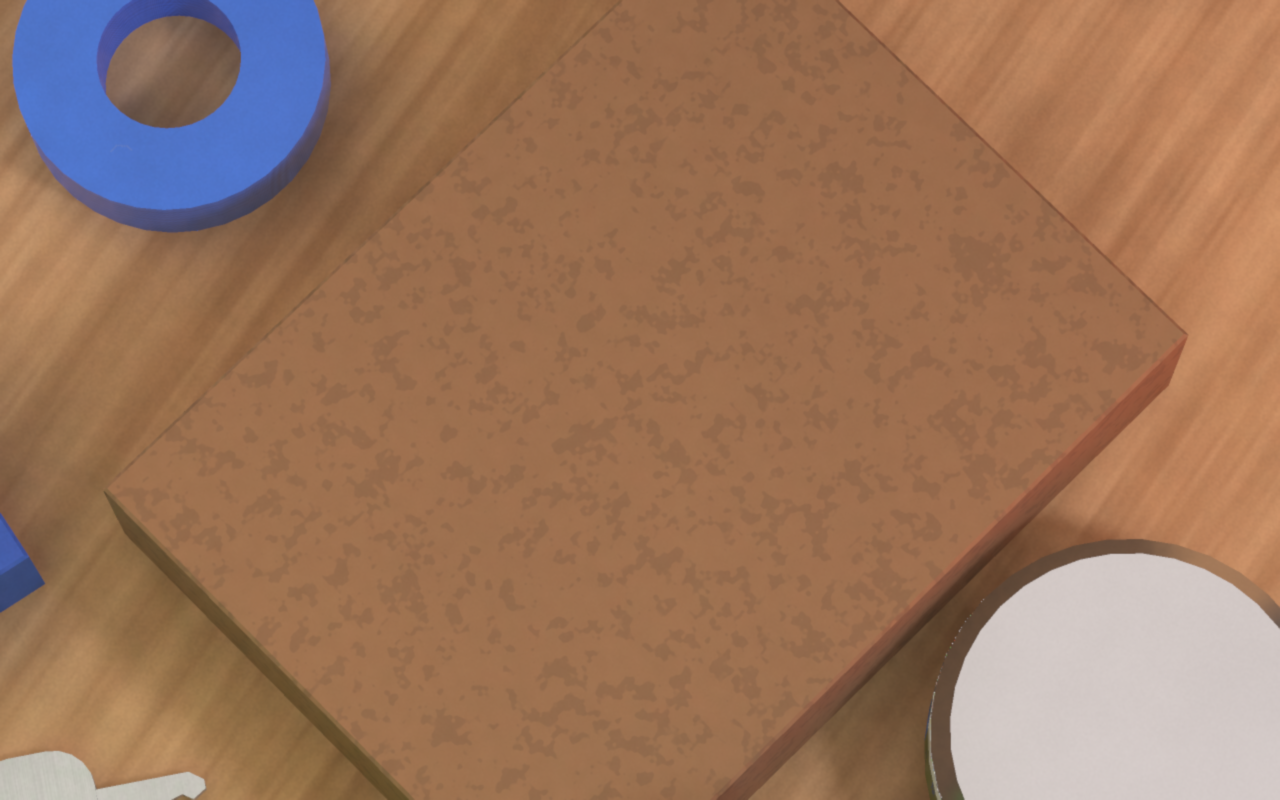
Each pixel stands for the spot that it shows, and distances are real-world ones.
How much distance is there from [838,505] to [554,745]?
0.078 metres

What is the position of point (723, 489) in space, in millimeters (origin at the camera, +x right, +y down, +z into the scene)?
(18, 19, 1092)

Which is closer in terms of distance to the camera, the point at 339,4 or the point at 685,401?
the point at 685,401

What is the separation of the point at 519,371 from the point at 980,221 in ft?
0.340

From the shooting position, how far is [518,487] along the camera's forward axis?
3.584 feet

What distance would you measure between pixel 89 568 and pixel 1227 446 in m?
0.252

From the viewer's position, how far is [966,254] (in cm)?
110.4

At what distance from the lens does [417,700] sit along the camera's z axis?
1082mm

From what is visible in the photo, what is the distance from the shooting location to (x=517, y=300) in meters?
1.102

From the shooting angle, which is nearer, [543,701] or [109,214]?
[543,701]

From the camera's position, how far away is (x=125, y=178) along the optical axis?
1.138m

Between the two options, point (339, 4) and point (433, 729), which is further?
point (339, 4)

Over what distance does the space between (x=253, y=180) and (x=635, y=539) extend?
12.4 cm

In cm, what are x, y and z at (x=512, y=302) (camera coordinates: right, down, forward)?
(-2.7, -2.1, 110.2)

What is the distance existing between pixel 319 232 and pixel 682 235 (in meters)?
0.095

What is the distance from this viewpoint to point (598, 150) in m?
1.109

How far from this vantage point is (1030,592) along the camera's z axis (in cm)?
109.9

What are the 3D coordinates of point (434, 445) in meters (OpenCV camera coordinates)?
(-0.043, 0.010, 1.095)

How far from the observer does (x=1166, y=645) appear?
1.096 meters

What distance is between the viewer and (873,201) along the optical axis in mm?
1106

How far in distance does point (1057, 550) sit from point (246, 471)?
18.1 centimetres
